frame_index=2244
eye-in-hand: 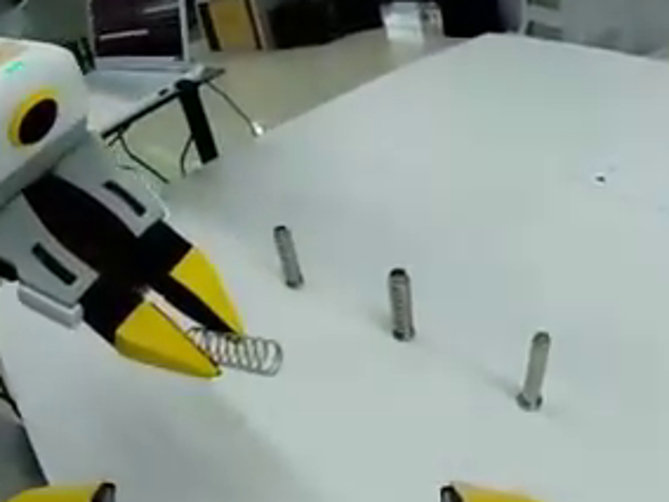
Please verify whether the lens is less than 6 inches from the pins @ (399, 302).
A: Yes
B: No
B

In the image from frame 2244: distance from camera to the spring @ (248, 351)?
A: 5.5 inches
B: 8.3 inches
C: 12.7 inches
B

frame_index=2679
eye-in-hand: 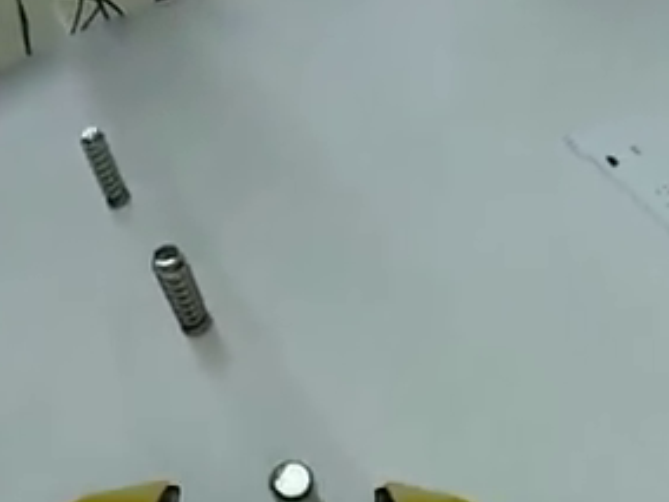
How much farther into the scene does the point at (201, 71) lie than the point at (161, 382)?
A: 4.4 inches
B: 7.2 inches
B

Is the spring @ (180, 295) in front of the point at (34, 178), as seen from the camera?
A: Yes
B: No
A

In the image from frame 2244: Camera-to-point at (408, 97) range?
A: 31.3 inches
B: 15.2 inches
A

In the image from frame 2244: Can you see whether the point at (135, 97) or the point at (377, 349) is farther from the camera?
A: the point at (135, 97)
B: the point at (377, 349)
A

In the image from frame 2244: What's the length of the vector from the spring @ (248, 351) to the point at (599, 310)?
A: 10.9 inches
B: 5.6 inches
A

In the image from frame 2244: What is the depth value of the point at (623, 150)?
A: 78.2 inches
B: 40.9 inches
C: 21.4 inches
C

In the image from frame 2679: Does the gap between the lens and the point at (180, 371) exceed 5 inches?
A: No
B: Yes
B

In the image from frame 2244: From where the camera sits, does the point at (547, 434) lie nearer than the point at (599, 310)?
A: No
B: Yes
B

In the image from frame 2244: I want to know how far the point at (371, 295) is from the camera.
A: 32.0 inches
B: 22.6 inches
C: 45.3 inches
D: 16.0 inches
D

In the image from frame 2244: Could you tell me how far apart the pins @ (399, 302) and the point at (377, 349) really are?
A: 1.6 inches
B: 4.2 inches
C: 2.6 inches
A

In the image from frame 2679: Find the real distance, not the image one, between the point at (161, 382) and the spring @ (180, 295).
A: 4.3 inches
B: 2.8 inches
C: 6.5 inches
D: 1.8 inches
D

